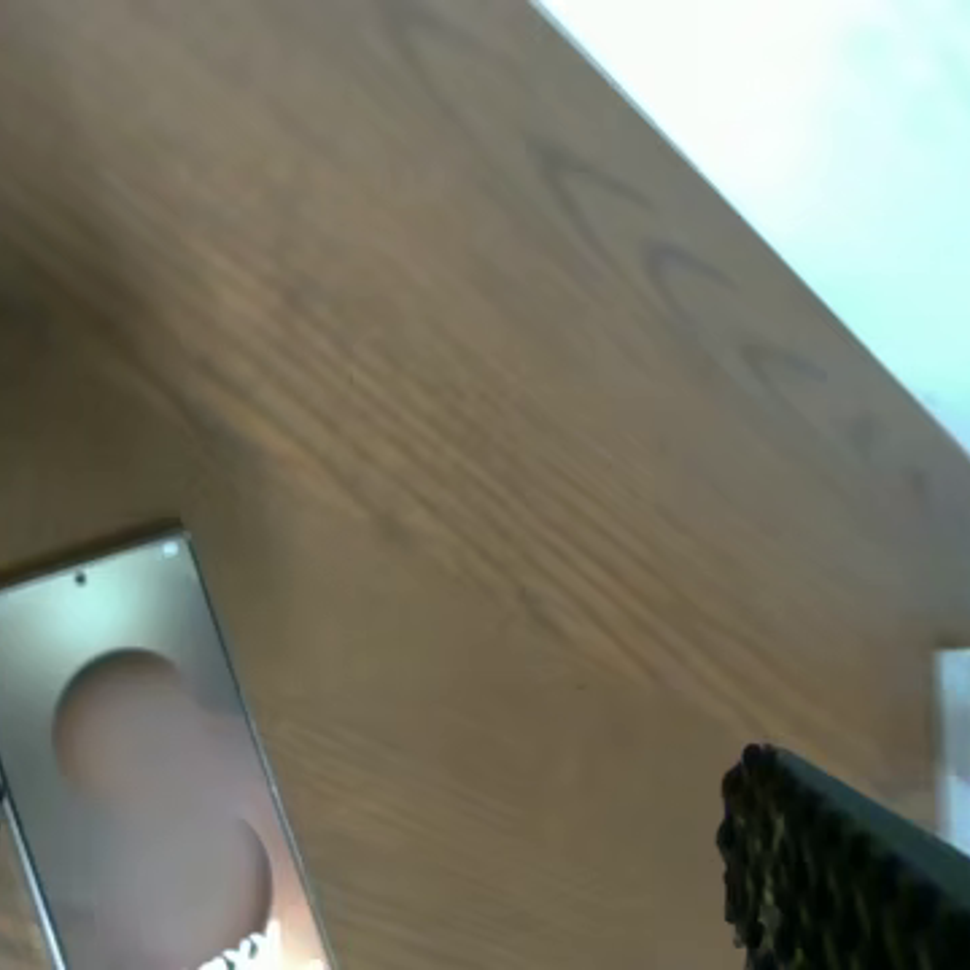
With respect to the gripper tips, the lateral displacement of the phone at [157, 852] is 59 mm to the left.
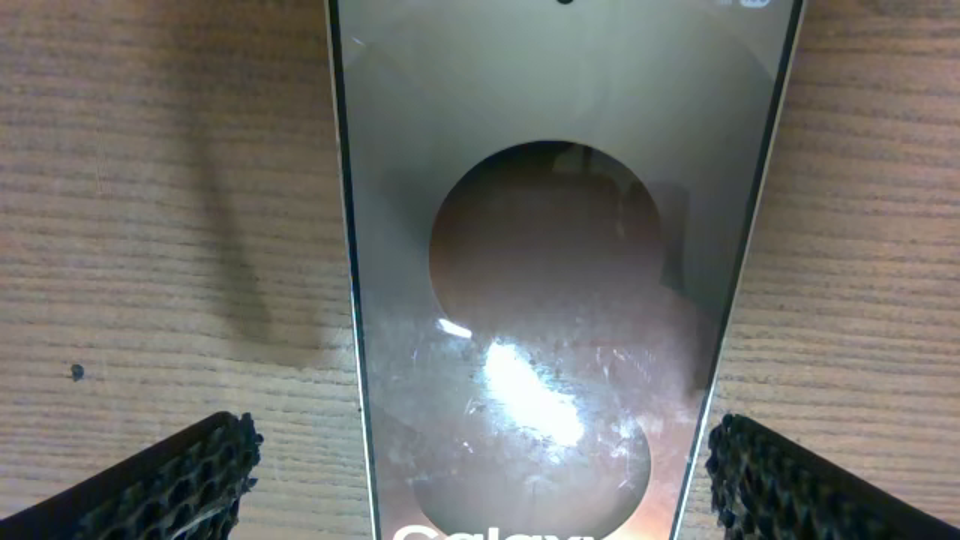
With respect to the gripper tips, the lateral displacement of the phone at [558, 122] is 14 mm to the right.
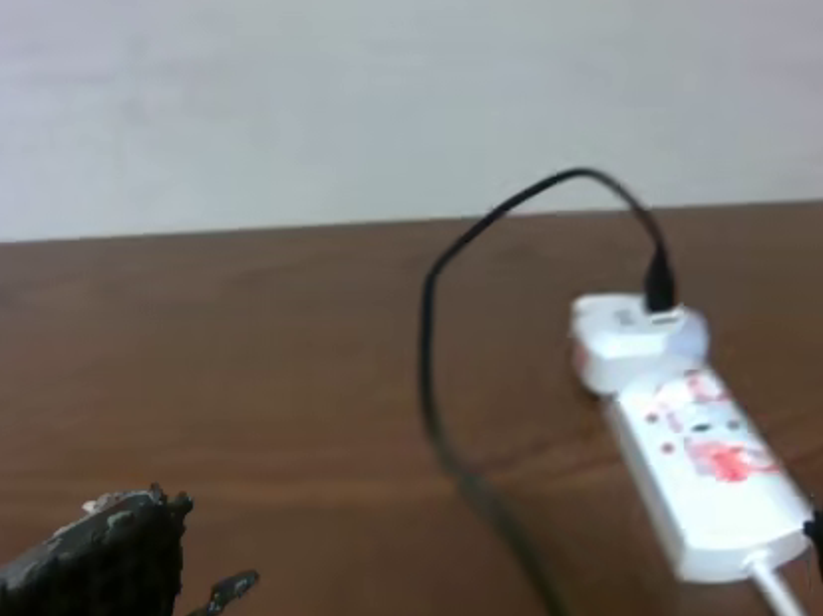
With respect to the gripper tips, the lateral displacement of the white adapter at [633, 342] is 75 mm to the right.
